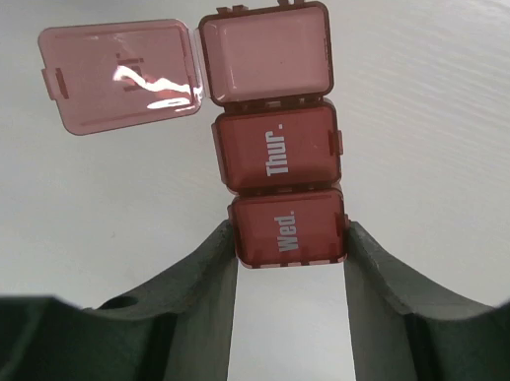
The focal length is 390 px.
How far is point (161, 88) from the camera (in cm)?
11.0
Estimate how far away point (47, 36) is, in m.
0.096
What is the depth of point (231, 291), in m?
0.126
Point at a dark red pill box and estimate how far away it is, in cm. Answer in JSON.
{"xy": [283, 229], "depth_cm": 13.3}
